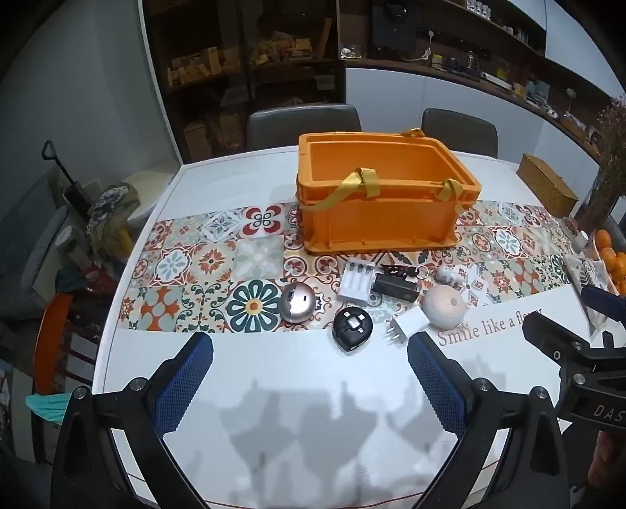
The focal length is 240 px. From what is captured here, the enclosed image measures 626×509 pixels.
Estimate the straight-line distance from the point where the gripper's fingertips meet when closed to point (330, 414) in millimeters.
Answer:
206

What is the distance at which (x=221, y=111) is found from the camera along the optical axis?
104.0cm

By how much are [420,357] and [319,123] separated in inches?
30.88

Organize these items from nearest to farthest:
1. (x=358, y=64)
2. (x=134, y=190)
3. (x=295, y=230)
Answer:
1. (x=295, y=230)
2. (x=358, y=64)
3. (x=134, y=190)

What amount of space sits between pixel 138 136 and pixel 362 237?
65.42 inches

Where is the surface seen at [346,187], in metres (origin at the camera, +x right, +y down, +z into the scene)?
(0.048, -0.103, 0.302)

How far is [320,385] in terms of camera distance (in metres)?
0.291

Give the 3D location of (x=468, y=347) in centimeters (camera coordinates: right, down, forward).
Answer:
(24.4, 12.5, 29.9)

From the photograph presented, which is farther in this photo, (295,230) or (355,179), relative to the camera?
(295,230)

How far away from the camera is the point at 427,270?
15.07 inches

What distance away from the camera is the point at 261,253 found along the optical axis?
1.421 feet

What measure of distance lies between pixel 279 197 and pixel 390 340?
38.5 centimetres

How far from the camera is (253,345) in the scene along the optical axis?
12.96 inches

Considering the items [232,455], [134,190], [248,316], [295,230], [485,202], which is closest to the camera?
[232,455]

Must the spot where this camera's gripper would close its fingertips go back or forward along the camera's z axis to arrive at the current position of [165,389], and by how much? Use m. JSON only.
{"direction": "back", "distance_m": 0.065}

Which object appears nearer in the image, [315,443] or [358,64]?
[315,443]

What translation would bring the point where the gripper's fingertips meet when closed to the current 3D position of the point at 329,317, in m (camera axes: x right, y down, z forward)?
(0.028, 0.041, 0.219)

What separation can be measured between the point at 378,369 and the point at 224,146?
1306 millimetres

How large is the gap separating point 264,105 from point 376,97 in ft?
1.890

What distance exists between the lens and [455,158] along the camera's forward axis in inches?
14.20

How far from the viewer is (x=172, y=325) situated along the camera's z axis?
13.73 inches

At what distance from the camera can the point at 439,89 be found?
82.0 cm

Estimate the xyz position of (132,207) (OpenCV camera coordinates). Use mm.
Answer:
(-944, -312, 992)

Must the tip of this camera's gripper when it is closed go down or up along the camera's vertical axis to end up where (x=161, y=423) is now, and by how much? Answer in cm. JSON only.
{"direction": "down", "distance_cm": 1.8}

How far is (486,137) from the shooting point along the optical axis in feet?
2.140

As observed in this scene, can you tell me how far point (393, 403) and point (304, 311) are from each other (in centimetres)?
17.7

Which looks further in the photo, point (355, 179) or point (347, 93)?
point (347, 93)
